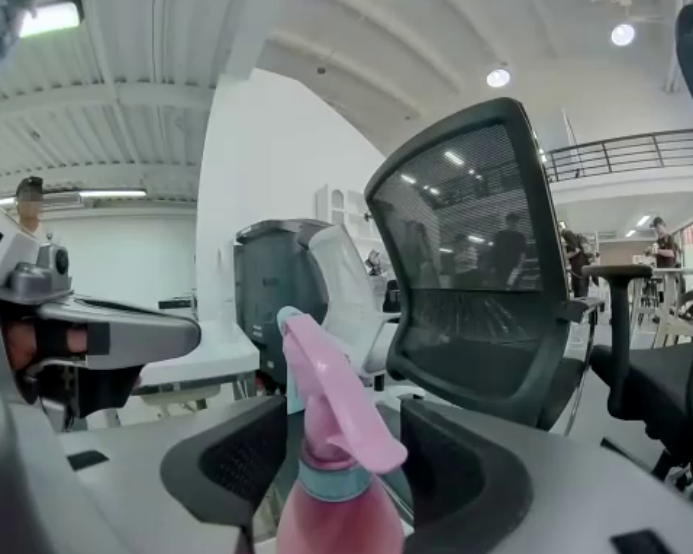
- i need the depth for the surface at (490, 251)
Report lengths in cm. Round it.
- Its depth is about 39 cm.
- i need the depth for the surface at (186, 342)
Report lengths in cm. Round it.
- Its depth is about 13 cm.
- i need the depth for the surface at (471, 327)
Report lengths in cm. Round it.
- Its depth is about 46 cm.
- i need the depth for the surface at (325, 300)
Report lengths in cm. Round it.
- Its depth is about 117 cm.
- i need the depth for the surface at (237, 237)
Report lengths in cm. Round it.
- Its depth is about 128 cm.
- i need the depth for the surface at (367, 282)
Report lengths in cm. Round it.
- Its depth is about 74 cm.
